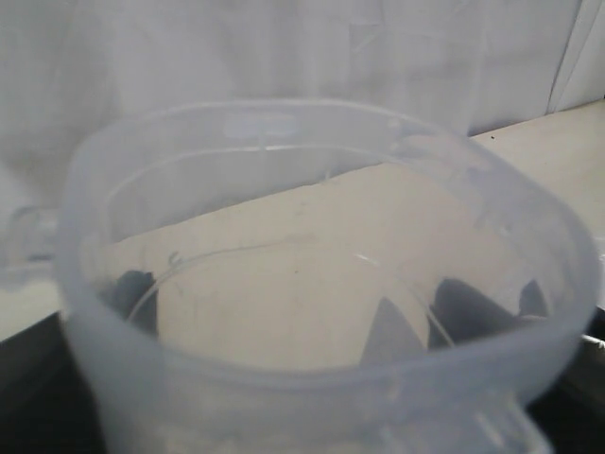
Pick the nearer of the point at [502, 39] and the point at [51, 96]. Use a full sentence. Comparing the point at [502, 39] with the point at [51, 96], the nearer to the camera is the point at [51, 96].
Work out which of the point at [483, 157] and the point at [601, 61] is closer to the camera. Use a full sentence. Measured from the camera, the closer of the point at [483, 157] and the point at [601, 61] is the point at [483, 157].
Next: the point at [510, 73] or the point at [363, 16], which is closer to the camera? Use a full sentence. Of the point at [510, 73] and the point at [363, 16], the shallower in depth is the point at [363, 16].
